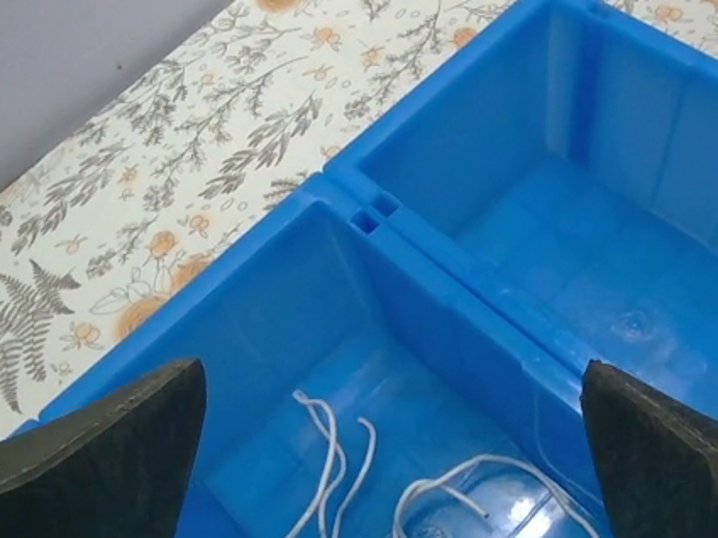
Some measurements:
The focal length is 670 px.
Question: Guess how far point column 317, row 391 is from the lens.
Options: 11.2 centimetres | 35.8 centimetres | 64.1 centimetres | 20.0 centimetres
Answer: 35.8 centimetres

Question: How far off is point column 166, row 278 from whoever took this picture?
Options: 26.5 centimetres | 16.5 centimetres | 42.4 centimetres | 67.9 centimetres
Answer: 42.4 centimetres

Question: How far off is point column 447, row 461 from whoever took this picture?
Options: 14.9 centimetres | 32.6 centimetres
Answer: 32.6 centimetres

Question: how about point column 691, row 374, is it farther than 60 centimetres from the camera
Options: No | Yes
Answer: No

